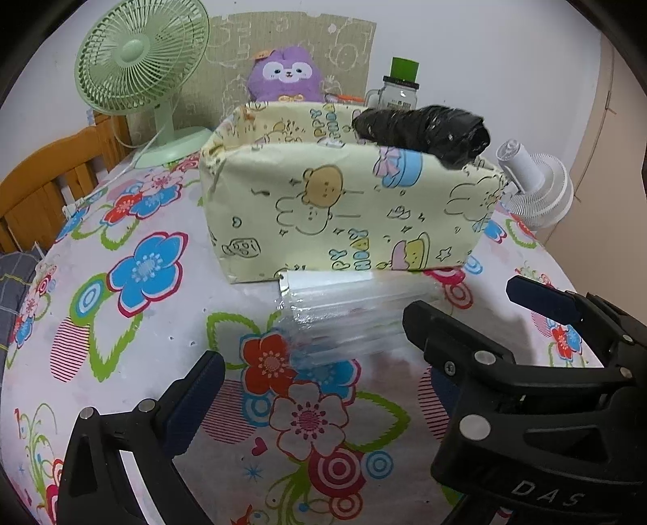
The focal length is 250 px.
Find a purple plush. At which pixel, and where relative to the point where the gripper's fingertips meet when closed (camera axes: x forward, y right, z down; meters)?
(285,76), offset (0.192, -0.072, -0.397)

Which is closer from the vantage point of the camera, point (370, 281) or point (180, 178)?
point (370, 281)

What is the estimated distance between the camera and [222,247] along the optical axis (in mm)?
137

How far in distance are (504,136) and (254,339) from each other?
0.925m

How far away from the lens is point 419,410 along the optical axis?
0.123 metres

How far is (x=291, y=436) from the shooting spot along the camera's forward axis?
0.361 ft

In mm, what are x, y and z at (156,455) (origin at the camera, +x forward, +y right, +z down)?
(43, -47, 47)

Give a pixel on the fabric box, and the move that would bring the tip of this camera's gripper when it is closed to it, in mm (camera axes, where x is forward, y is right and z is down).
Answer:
(347,213), offset (0, 12, -72)

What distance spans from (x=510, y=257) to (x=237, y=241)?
0.280 metres

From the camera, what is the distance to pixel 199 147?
34.7 cm

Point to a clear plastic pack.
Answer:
[352,315]

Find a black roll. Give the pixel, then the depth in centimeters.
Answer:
(425, 131), 11.3 centimeters

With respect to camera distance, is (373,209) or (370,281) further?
(370,281)

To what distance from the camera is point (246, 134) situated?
0.195 m

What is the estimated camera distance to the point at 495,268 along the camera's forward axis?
212mm

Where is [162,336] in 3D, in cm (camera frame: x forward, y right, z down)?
(13.7, -10.8, 3.6)

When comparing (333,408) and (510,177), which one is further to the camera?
(510,177)

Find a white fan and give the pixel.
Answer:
(538, 181)

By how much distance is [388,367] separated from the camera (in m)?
0.141

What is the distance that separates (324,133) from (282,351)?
21.2 cm

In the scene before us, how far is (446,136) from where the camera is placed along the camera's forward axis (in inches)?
4.11

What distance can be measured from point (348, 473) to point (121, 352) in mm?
160

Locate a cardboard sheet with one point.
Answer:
[291,36]
